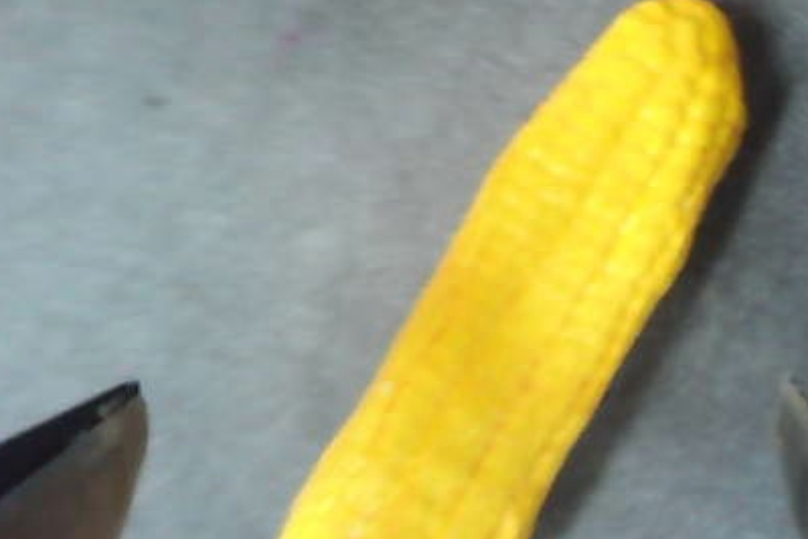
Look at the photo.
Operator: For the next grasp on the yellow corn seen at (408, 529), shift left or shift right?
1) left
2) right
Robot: 1
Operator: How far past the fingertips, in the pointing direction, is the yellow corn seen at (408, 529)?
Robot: 1.1 cm.
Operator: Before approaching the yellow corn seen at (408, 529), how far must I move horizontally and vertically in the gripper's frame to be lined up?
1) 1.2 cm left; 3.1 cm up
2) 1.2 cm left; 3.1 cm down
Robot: 2
